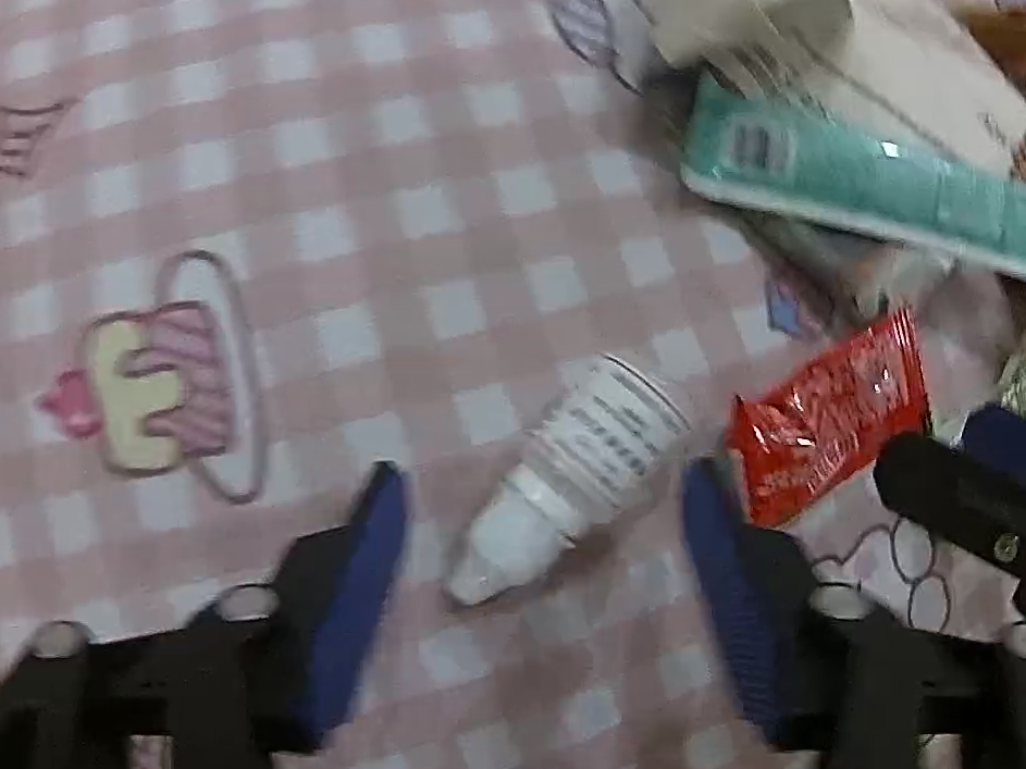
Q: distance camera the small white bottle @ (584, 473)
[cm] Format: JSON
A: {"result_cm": 13}
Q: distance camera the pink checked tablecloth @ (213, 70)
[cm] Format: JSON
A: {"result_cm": 15}
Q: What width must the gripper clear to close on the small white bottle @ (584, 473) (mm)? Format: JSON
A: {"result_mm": 24}
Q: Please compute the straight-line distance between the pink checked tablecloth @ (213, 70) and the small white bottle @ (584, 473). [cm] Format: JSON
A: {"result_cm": 13}
